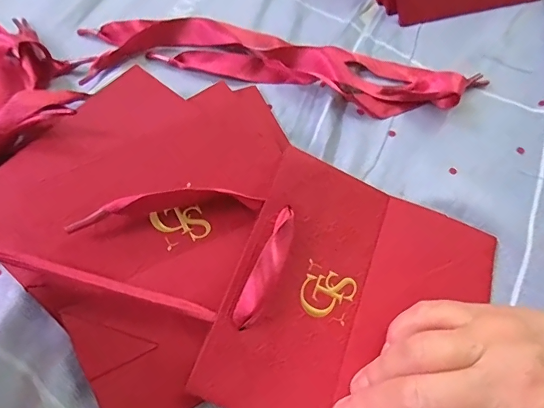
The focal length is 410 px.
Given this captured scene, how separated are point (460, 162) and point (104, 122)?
0.775ft

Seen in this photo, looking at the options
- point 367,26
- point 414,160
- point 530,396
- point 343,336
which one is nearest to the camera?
point 530,396

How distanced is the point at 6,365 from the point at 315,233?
17.2 cm

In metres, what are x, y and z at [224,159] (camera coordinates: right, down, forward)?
(-0.028, -0.027, 0.243)

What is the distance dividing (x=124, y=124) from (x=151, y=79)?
3.7 centimetres

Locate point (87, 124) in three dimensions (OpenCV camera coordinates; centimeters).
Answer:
(-11.5, -5.0, 25.6)

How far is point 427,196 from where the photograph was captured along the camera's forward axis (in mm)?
264

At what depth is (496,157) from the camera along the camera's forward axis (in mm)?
283

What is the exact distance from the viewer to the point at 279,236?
0.714 feet

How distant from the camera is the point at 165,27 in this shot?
0.304m

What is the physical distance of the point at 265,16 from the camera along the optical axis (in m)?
0.347

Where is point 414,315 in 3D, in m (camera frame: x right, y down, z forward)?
(0.070, 0.055, 0.202)

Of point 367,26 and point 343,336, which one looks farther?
point 367,26

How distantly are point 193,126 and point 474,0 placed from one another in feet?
0.893

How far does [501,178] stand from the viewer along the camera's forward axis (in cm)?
27.4

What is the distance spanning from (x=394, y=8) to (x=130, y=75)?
22.2cm

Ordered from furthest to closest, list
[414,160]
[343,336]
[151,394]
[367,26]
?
[367,26], [414,160], [343,336], [151,394]

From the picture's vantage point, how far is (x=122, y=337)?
0.197 meters

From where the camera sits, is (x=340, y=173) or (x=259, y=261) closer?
(x=259, y=261)

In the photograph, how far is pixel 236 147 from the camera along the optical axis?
0.813ft

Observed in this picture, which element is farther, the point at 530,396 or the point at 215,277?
the point at 215,277

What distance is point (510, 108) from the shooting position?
30.2 cm

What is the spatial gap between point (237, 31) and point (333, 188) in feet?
0.506
